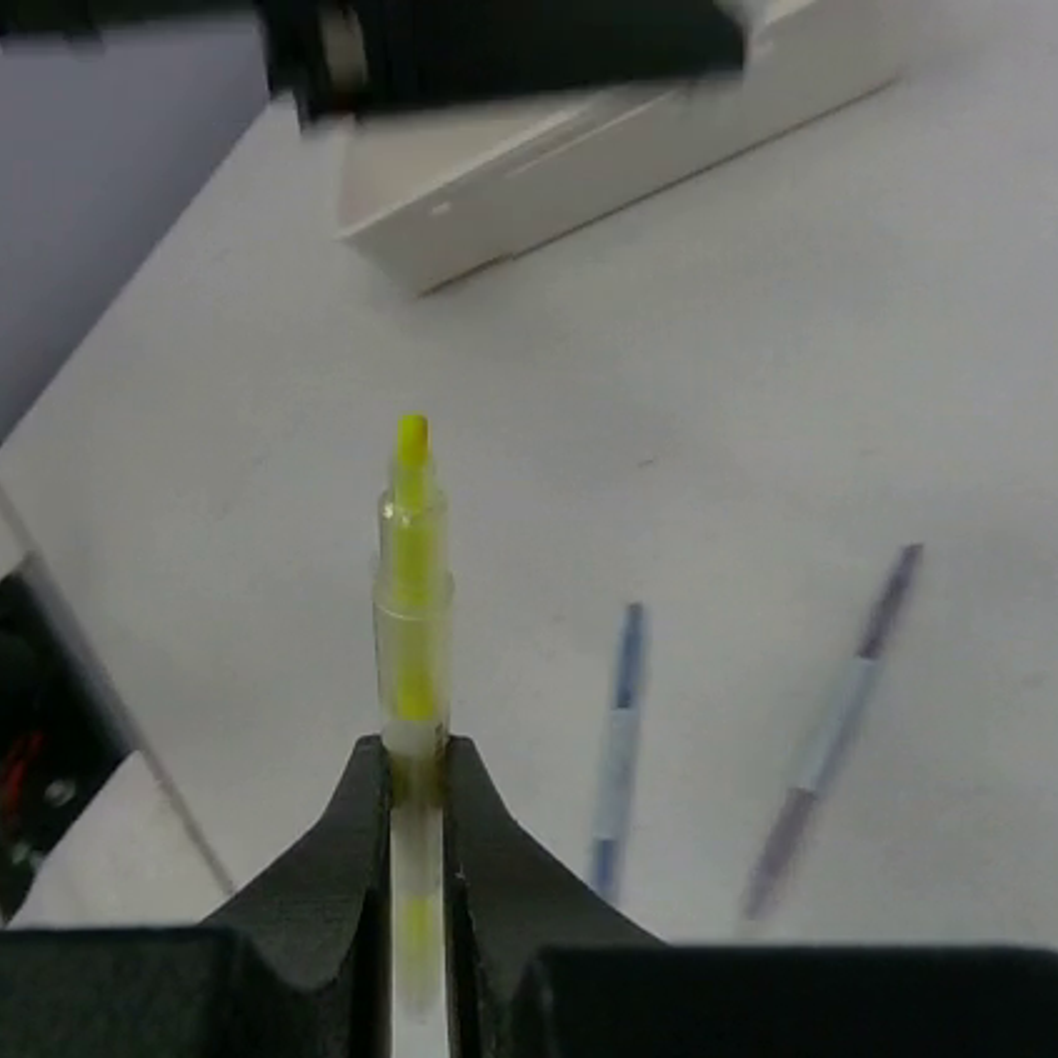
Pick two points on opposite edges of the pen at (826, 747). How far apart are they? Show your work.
Real size ≈ 13.9 cm
Opposite edges: (745, 921), (921, 545)
Apparent size = √((921 - 745)² + (921 - 545)²) = 415 px
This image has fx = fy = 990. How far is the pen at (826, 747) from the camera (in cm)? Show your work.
Distance = focal length · real size / apparent size = 990 · 13.9 / 415 = 33.2 cm
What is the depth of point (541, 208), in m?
0.472
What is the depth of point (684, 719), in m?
0.355
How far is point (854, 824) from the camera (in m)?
0.310
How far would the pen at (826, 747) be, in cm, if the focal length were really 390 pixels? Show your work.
Distance = focal length · real size / apparent size = 390 · 13.9 / 415 = 13.1 cm
